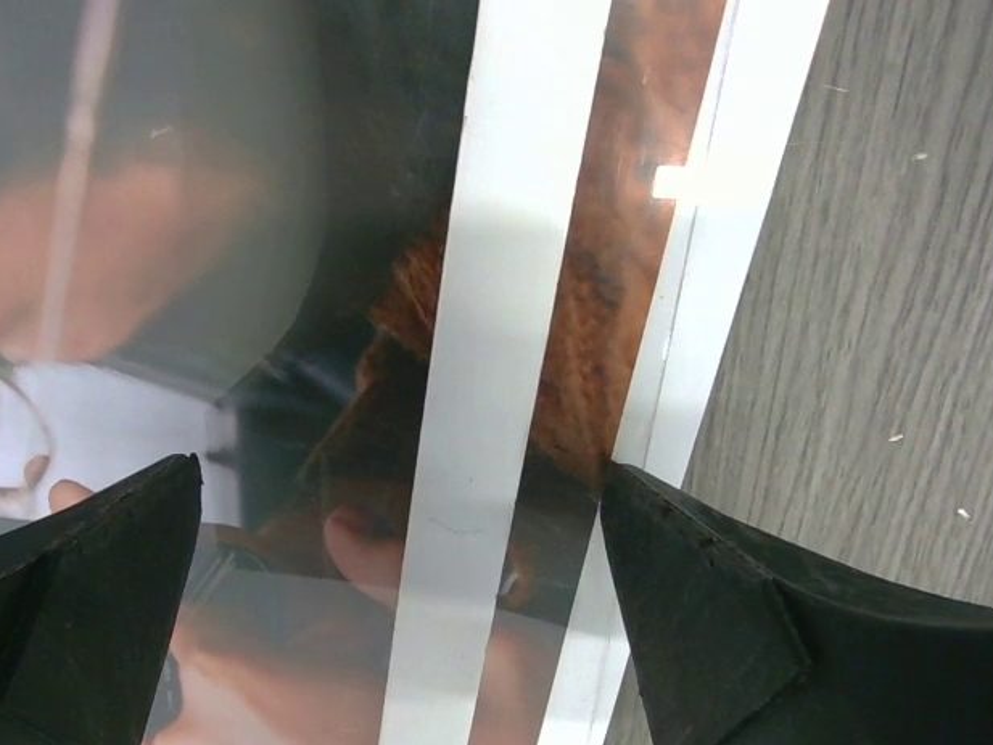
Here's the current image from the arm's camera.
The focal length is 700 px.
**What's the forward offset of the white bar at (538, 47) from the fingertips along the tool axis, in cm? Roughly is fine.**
That'd be 5 centimetres.

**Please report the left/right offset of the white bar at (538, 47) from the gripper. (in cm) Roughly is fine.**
3 centimetres to the right to line up with the white bar at (538, 47).

